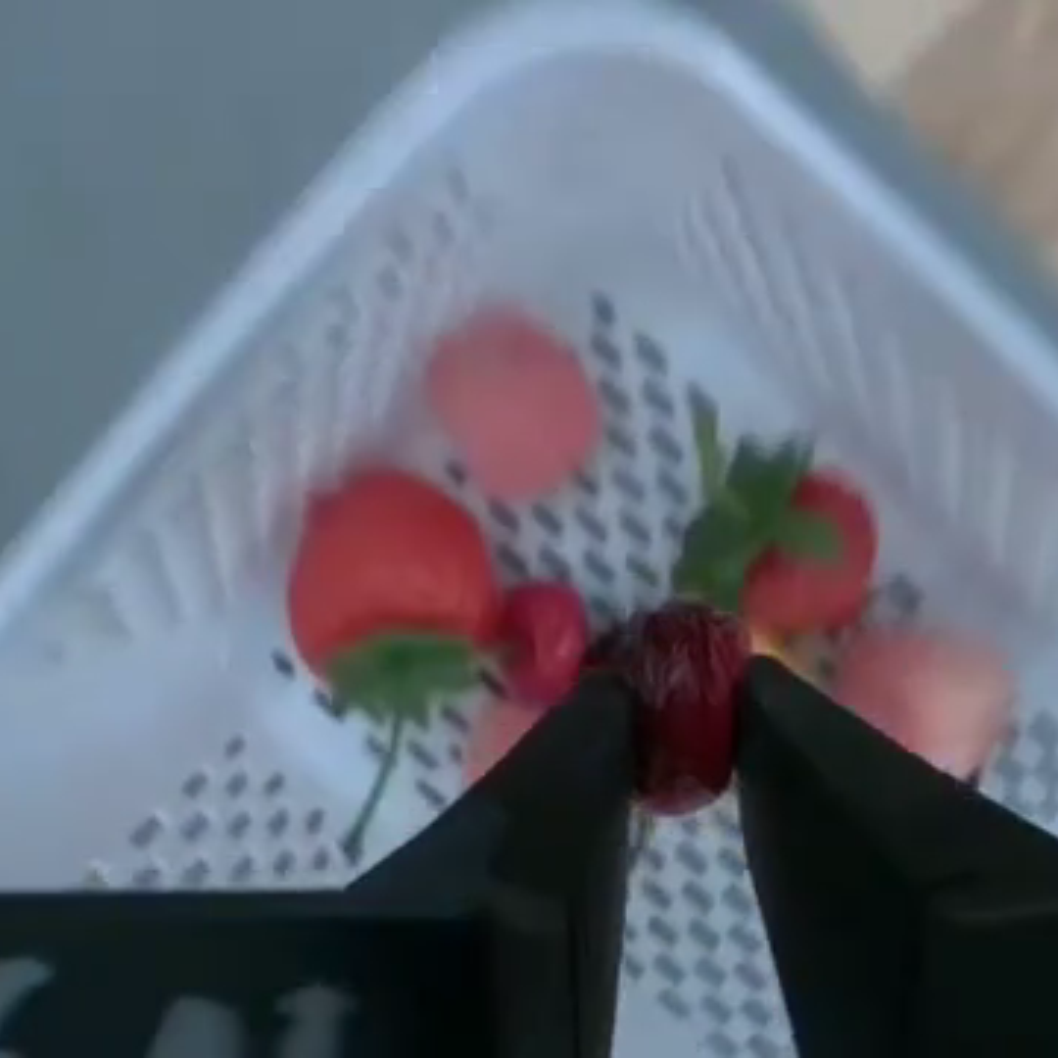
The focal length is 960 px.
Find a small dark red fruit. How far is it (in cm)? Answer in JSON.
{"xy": [674, 692], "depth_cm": 10.3}
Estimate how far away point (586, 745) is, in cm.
8.2
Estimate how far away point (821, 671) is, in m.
0.188
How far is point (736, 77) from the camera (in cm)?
11.0
